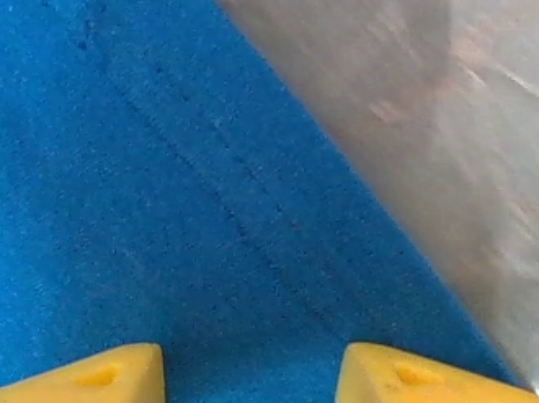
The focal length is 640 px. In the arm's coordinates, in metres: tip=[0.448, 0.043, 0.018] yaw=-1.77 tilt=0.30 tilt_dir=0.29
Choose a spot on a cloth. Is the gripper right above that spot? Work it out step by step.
Cloth: at (13, 159)
Spot straight below the gripper: (257, 373)
Gap right in the picture ≈ -0.034 m
Gap up in the picture ≈ 0.032 m
Picture right, in the arm's axes = (cos(yaw), sin(yaw)) = (cos(-1.77), sin(-1.77)) = (-0.198, -0.980)
Picture up, in the arm's axes = (-sin(yaw), cos(yaw)) = (0.980, -0.198)
Move = gap right × picture right + gap up × picture up = -0.034 × (-0.198, -0.980) + 0.032 × (0.980, -0.198) = (0.038, 0.027) m
New position = tip + move = (0.448, 0.043) + (0.038, 0.027) = (0.486, 0.070) m
Length of the move = √(0.038² + 0.027²) = 0.047 m
Lined up (within 0.02 m)? 0.047 ≥ 0.02, so no
